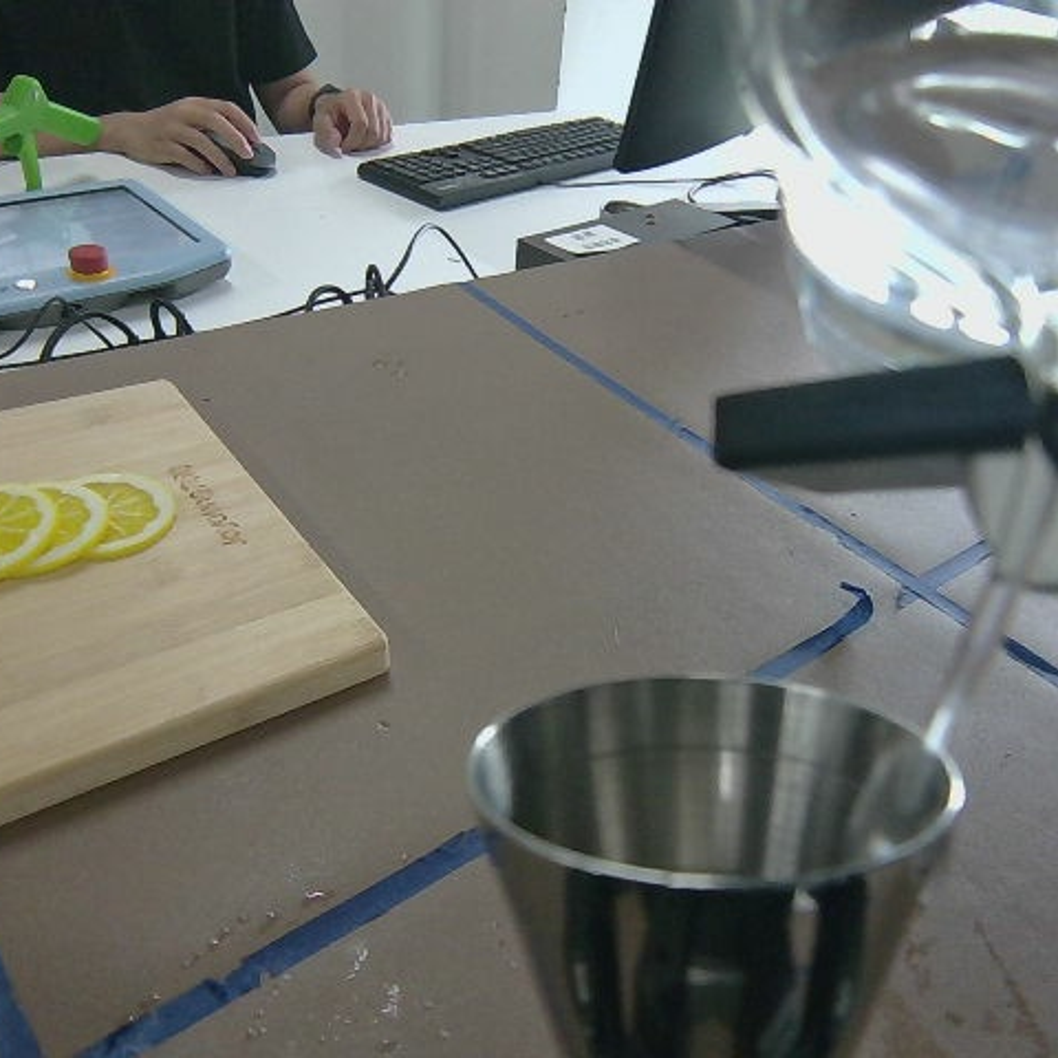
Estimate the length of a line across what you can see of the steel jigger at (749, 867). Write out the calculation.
Real span ~ 6.3 cm
Opposite edges: (494, 867), (937, 867)
Span in the image = 937 - 494 = 443 px
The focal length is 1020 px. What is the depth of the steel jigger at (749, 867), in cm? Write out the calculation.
Distance from the camera = focal length * real span / span in the image = 1020 * 6.3 / 443 = 14.5 cm
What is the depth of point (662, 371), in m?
0.648
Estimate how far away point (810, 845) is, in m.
0.157
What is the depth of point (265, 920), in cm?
31.2
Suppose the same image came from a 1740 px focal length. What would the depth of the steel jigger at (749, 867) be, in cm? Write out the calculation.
Distance from the camera = focal length * real span / span in the image = 1740 * 6.3 / 443 = 24.7 cm
